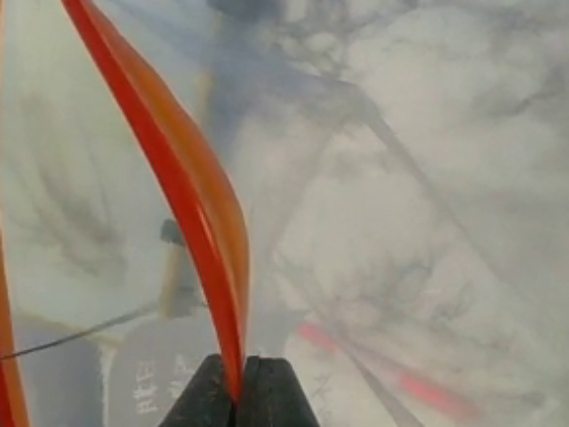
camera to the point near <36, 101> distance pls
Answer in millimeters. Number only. 536
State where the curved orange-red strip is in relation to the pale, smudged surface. The curved orange-red strip is in front of the pale, smudged surface.
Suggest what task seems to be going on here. Possibly handling a flexible orange-red strip
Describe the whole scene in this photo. A glossy, curved orange-red strip hangs down from the upper left to a dark tip at the bottom of the view. Behind it is a pale, hazy, smudged surface with grey patches, faint lines and some blurry pink-red marks at the lower right. A thin dark line and some faint white markings are visible at the lower left.
